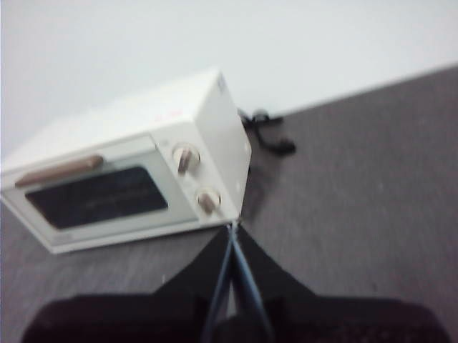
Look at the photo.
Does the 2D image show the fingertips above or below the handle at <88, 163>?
below
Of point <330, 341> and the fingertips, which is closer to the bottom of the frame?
point <330, 341>
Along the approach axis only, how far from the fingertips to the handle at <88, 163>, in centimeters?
27.6 centimeters
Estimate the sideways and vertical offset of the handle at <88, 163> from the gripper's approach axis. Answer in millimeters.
187 millimeters left / 70 millimeters down
